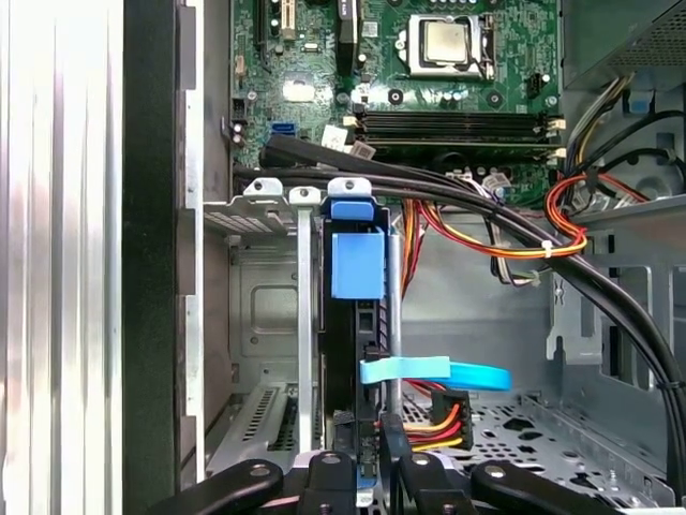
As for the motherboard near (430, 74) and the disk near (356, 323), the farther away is the motherboard.
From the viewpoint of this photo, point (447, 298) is 12.9 in away.
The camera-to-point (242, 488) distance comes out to 3.8 in.
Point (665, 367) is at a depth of 7.8 in.
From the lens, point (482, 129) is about 12.2 in away.
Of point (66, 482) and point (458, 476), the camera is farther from point (66, 482).
